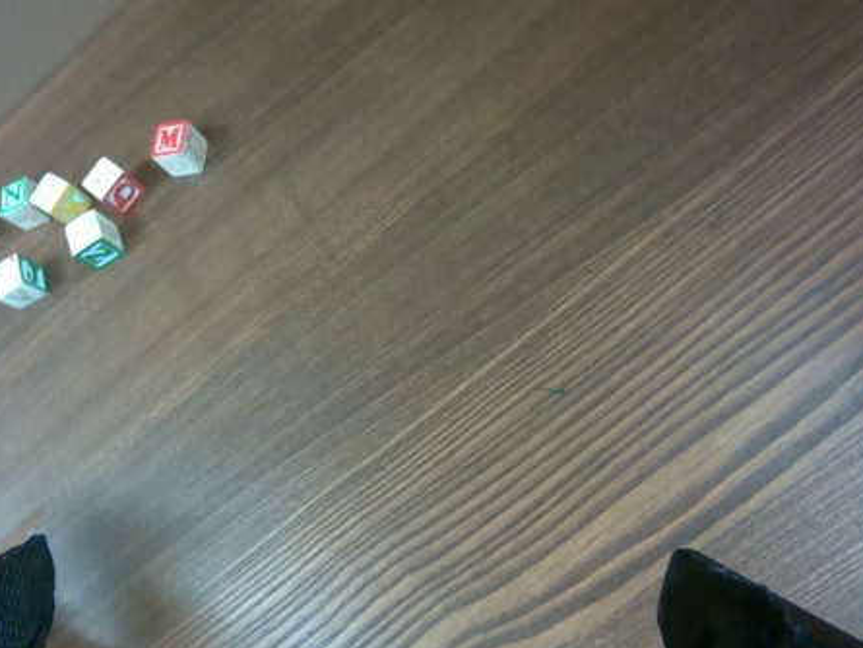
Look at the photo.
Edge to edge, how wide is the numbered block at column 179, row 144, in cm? 4.1 centimetres
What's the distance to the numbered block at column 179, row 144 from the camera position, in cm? 48.4 centimetres
